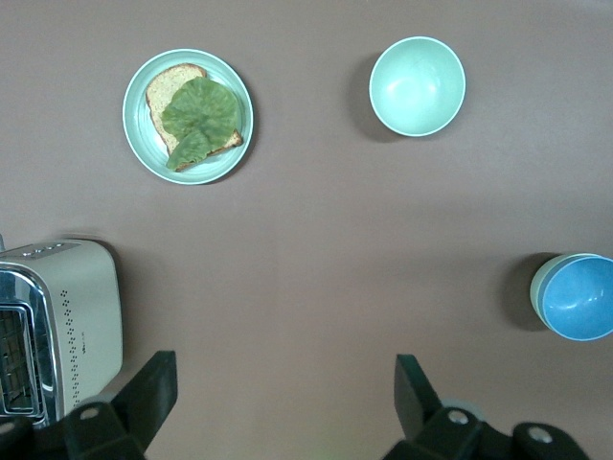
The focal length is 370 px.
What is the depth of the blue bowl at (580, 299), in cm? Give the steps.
True size ~ 13.2 cm
Opposite edges: (571, 254), (571, 339)
Apparent size = 339 - 254 = 85 px
Distance = focal length * true size / apparent size = 370 * 13.2 / 85 = 57.5 cm
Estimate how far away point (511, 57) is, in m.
0.56
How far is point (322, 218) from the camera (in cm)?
60.4
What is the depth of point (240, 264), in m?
0.62
